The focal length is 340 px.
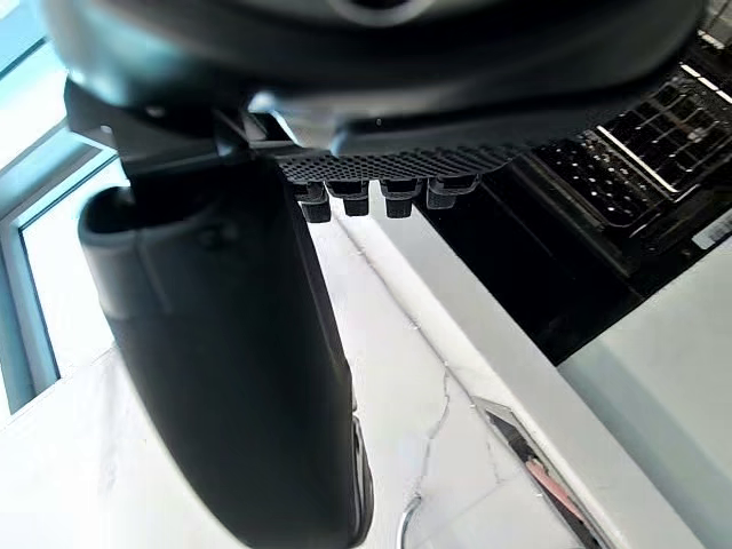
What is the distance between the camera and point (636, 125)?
0.386 meters

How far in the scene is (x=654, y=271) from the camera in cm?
32.0

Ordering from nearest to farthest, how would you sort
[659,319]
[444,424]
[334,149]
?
[334,149] < [659,319] < [444,424]

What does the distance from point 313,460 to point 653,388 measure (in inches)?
12.22

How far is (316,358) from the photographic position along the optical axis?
0.207ft

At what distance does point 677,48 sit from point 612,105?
0.034 ft

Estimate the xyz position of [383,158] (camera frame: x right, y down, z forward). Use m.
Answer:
(0.003, -0.029, 0.084)

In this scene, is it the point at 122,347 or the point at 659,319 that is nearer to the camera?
the point at 122,347

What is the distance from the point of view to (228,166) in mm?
51

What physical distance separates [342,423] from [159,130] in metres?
0.060

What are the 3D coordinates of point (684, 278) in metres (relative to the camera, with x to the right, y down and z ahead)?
(0.269, 0.000, 0.297)

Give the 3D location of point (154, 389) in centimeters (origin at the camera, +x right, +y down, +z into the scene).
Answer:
(-3.2, 1.6, 5.1)

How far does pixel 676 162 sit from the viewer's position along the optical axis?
0.360 metres

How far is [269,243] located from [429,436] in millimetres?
472

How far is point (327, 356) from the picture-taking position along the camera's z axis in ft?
0.219

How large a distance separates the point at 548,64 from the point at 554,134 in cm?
1.4

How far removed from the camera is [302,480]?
0.210ft

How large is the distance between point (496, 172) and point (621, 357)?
0.784 feet

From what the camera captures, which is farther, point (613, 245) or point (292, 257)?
point (613, 245)

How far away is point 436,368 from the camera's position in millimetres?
478

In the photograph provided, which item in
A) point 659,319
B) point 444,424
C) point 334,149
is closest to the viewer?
point 334,149

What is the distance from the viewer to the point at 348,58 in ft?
0.144

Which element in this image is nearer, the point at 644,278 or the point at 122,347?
the point at 122,347
